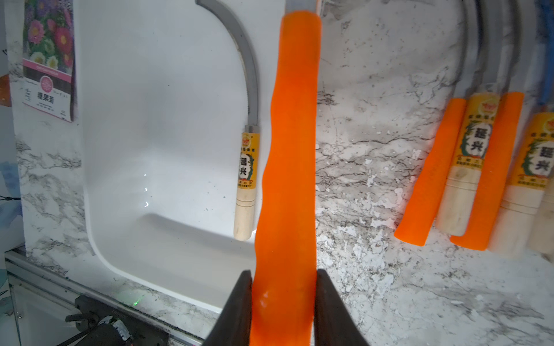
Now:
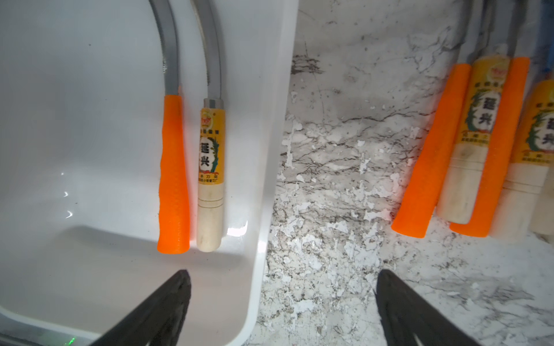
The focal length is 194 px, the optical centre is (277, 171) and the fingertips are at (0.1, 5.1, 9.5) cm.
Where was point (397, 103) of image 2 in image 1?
[400, 129]
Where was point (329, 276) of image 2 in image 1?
[339, 273]
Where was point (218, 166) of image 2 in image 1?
[253, 175]
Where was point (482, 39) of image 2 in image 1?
[478, 77]
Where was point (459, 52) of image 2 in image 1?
[455, 88]
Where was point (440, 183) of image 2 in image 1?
[438, 199]
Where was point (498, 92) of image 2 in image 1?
[488, 123]
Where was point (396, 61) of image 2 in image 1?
[399, 95]
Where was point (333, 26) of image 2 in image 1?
[346, 68]
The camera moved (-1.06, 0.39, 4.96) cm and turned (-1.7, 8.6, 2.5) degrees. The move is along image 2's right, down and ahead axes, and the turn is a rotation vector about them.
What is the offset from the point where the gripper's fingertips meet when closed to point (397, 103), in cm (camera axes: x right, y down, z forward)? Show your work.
Same point in image 1: (400, 129)
Lens distortion: small
Corrected for the turn = (400, 129) rotated by (1.7, -8.6, -2.5) degrees = (361, 122)
Shift in x = 361 - 397 = -36 px
Pixels from centre = 361 - 277 = 84 px
Depth = (focal length * move right - pixels from centre * move ahead) / shift = (194 * (-1.06) - 84 * 4.96) / (-36) = (-205.64 - 416.64) / (-36) = -622.28 / (-36) = 17.3 cm
Right of the camera ≈ 10.7 cm
Down from the camera ≈ -5.7 cm
Offset = (right, down, depth) - fingertips = (10.7, -5.7, 17.3) - (0.1, 5.1, 9.5) = (10.6, -10.8, 7.8) cm
Between the fingers? no
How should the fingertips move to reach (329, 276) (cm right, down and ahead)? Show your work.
Same point in image 1: (339, 273)
Lens distortion: small
Corrected for the turn = (339, 273) rotated by (1.7, -8.6, -2.5) degrees = (311, 260)
Shift in x = 311 - 329 = -18 px
Pixels from centre = 311 - 277 = 34 px
Depth = (focal length * move right - pixels from centre * move ahead) / shift = (194 * (-1.06) - 34 * 4.96) / (-18) = (-205.64 - 168.64) / (-18) = -374.28 / (-18) = 20.8 cm
Right of the camera ≈ 5.5 cm
Down from the camera ≈ 10.5 cm
Offset = (right, down, depth) - fingertips = (5.5, 10.5, 20.8) - (0.1, 5.1, 9.5) = (5.4, 5.4, 11.3) cm
Between the fingers? no
